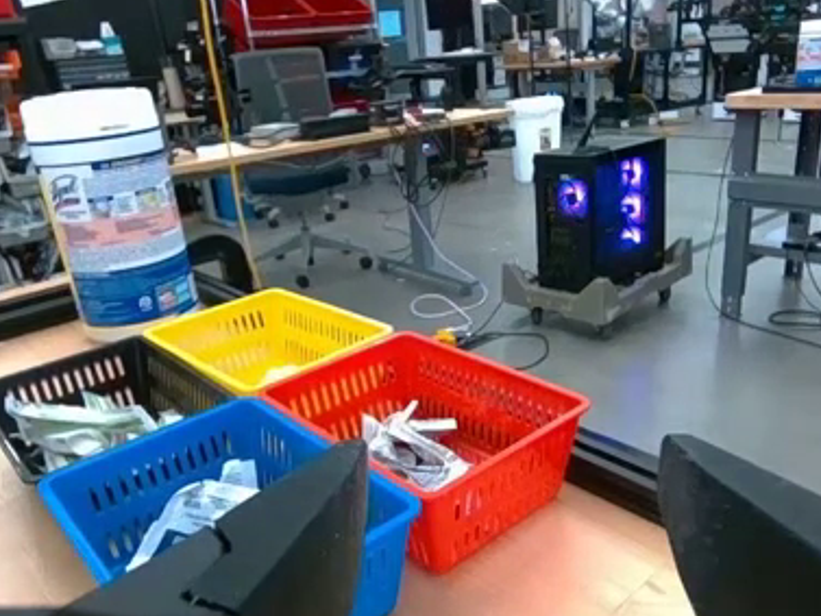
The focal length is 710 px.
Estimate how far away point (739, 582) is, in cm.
8.2
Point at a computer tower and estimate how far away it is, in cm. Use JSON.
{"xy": [602, 186], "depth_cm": 270.8}
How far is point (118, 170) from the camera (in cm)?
59.5
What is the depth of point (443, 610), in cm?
30.7
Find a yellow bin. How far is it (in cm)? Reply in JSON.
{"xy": [253, 340], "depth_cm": 56.8}
